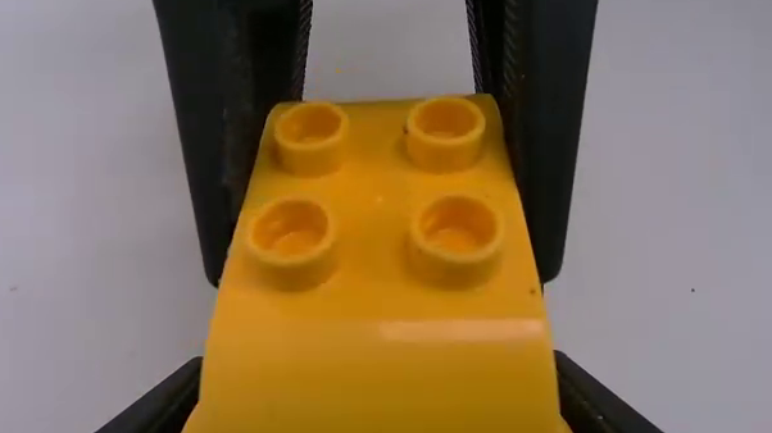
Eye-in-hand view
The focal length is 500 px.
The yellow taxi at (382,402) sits 5.0 cm from the gripper's fingertips.
